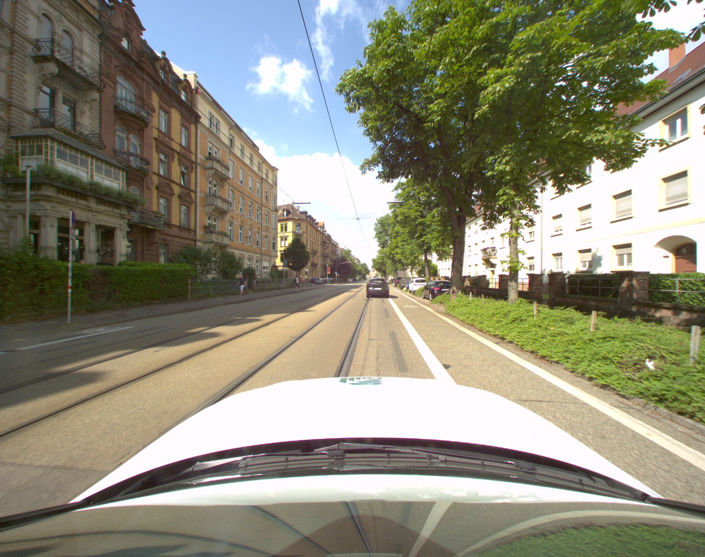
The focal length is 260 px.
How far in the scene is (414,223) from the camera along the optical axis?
21.9 metres

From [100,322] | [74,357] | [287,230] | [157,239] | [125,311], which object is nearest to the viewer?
[74,357]

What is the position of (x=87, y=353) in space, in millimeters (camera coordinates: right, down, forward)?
(-5366, 1502, 5252)

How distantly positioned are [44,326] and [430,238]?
67.6 feet

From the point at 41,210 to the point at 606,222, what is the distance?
31.0 m

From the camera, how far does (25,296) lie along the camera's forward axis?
335 inches

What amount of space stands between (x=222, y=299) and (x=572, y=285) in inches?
784

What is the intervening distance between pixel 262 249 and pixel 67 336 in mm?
34915

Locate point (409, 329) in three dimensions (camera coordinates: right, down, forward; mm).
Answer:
(1516, 1517, 7671)

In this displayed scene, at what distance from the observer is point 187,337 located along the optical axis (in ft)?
22.5

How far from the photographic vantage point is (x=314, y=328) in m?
7.83

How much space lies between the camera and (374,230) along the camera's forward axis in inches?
2129

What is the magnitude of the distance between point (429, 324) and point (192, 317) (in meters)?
8.88

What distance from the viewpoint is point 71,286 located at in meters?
8.41

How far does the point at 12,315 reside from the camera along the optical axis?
8.46 meters

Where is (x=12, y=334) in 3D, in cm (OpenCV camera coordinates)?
(-931, 152, 712)

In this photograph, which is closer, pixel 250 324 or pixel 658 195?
pixel 250 324

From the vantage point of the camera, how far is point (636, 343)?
406 cm

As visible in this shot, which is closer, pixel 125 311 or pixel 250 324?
pixel 250 324

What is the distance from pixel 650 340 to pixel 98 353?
972 centimetres

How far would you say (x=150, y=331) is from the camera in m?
7.54

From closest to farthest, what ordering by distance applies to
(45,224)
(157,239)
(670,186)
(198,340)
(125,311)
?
1. (198,340)
2. (125,311)
3. (670,186)
4. (45,224)
5. (157,239)

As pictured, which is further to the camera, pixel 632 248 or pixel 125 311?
pixel 632 248
